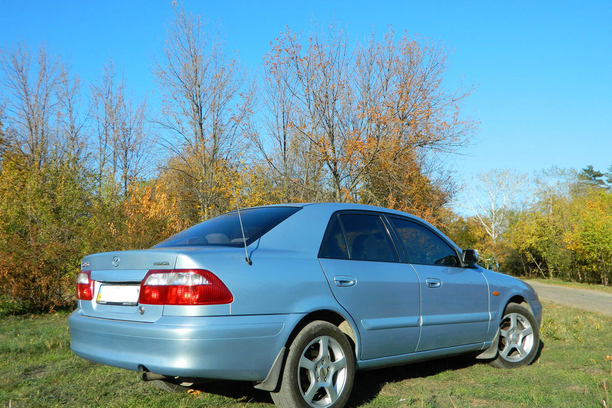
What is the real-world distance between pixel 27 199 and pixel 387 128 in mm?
9436

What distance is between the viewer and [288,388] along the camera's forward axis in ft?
10.9

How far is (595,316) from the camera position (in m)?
11.0

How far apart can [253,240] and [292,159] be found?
16866 mm

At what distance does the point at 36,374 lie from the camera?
15.8ft

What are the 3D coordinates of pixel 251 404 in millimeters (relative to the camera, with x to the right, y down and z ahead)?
(-408, 1502, 3836)

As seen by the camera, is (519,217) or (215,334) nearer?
(215,334)

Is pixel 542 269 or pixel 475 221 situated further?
pixel 475 221

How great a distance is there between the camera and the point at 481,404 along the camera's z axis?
13.1ft

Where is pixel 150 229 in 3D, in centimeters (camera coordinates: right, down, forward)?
(-351, 59, 1155)

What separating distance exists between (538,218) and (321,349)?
41.2m

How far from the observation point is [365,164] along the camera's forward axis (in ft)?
47.9

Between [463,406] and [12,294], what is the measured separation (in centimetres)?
935

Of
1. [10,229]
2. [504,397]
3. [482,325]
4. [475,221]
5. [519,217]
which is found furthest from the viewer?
[475,221]

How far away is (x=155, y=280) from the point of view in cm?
326

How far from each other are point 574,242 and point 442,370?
33413 mm

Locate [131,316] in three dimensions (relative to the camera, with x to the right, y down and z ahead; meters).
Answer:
(-1.14, 0.73, 3.33)

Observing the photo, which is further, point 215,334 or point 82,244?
point 82,244

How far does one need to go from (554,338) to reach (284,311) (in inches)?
223

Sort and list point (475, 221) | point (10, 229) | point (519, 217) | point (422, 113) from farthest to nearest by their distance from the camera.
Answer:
point (475, 221) → point (519, 217) → point (422, 113) → point (10, 229)

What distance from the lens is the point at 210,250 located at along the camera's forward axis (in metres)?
3.37

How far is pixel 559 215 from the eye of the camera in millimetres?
39688

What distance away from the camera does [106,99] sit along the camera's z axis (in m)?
29.5
